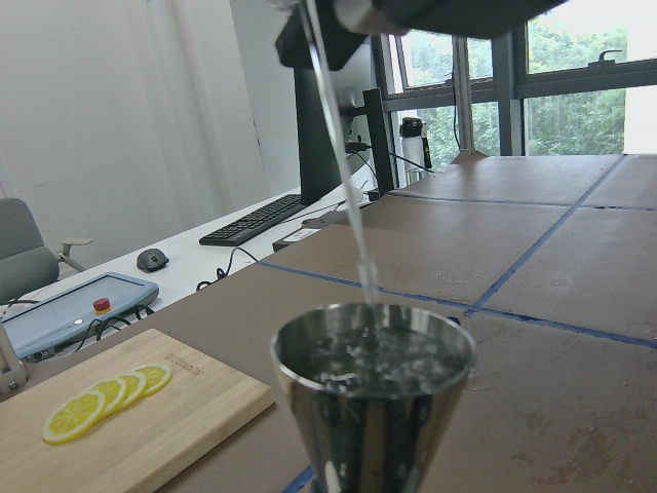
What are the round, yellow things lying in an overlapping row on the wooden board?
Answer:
They are lemon slices.
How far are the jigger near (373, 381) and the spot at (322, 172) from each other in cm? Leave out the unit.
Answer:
88.3
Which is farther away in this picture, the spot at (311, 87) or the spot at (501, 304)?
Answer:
spot at (311, 87)
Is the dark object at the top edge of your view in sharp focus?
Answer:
No, it is blurry and out of focus.
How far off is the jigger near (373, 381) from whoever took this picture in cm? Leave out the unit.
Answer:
18.0
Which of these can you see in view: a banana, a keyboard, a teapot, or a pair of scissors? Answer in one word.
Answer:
Keyboard
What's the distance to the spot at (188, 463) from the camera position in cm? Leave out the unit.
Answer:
38.7
